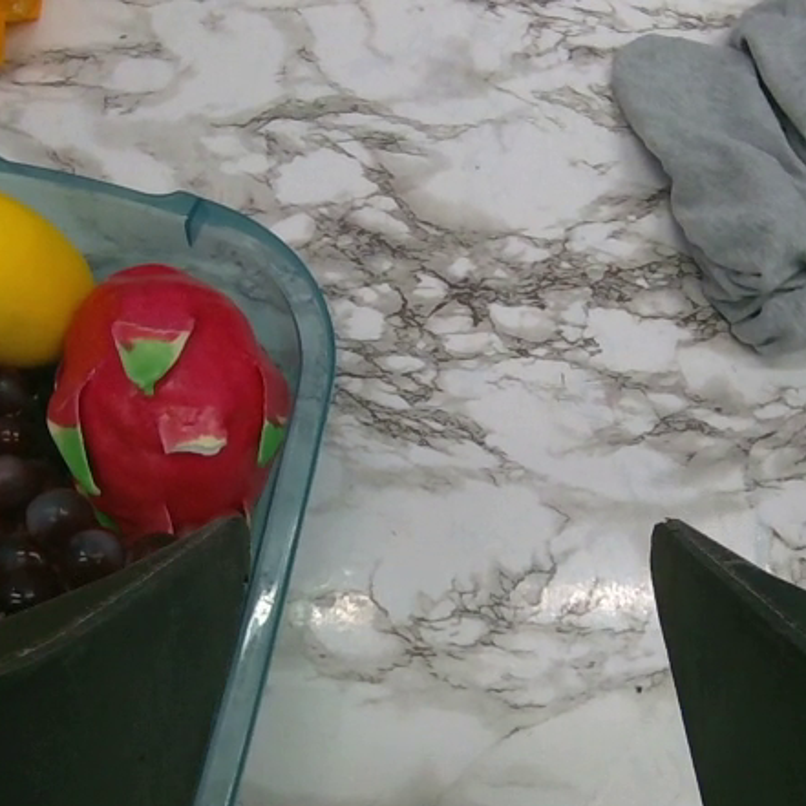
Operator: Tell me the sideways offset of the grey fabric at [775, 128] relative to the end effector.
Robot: right: 18.8 centimeters
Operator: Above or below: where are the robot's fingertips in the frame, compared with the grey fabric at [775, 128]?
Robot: below
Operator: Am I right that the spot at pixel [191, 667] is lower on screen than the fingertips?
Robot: yes
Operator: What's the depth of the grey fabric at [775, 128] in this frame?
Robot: 43.3 centimeters
